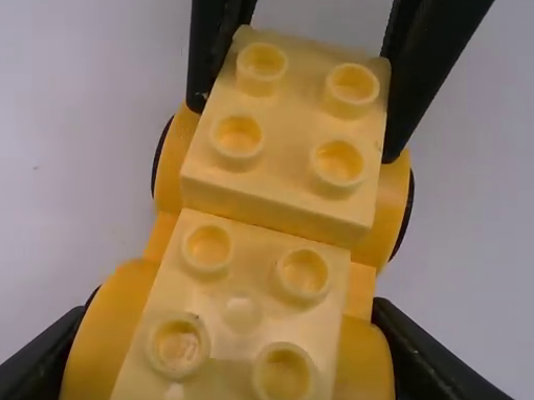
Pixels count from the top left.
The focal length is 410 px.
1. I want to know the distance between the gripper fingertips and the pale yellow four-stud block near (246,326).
36 millimetres
